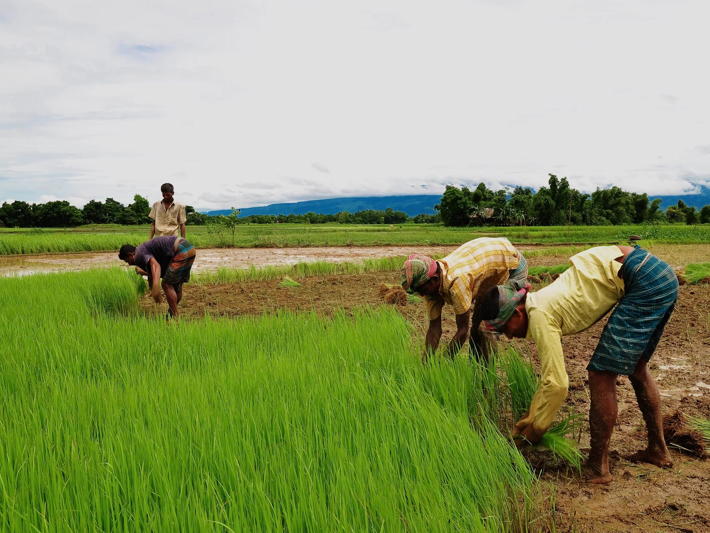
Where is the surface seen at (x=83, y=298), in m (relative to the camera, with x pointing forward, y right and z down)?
(5.72, -3.31, 0.39)

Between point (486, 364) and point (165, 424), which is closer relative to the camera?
point (165, 424)

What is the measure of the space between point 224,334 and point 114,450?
6.59 ft

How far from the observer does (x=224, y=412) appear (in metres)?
2.14

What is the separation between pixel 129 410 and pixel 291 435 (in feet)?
2.77

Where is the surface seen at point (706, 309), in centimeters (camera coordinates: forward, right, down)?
(565, 433, 53)

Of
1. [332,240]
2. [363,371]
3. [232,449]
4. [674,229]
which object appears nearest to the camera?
[232,449]

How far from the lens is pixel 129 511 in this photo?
1.62m

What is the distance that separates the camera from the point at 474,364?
281 centimetres

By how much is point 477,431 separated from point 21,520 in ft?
6.56

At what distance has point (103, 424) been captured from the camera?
2173 millimetres

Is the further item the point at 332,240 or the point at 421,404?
the point at 332,240

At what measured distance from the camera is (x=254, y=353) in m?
3.32

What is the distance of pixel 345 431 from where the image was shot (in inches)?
80.5

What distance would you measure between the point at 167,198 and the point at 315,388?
454 cm

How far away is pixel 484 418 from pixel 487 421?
0.52 feet

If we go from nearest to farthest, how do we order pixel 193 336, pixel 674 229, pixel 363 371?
pixel 363 371 → pixel 193 336 → pixel 674 229

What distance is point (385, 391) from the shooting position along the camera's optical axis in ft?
7.95

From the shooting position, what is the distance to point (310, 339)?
352 centimetres

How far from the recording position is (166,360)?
330 cm

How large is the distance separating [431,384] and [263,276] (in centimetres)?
750

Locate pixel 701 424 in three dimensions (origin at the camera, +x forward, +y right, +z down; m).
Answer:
(2.68, 2.02, 0.92)

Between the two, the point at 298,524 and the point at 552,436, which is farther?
the point at 552,436
